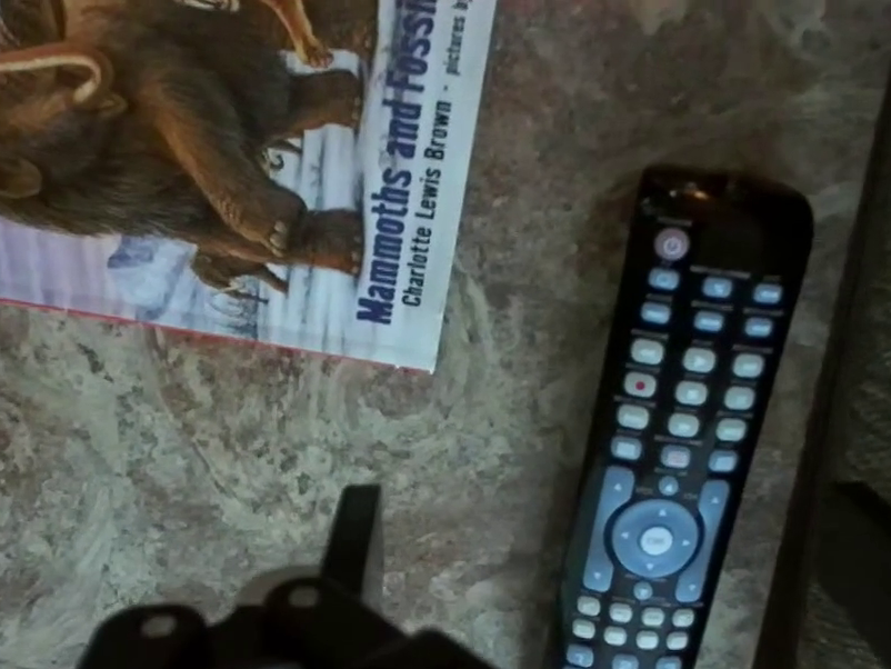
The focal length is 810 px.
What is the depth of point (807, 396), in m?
0.255
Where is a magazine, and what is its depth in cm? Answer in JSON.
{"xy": [203, 187], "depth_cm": 23.3}
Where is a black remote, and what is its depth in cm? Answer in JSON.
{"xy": [721, 226], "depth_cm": 21.4}
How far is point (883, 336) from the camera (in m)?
0.224
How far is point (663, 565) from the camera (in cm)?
24.8
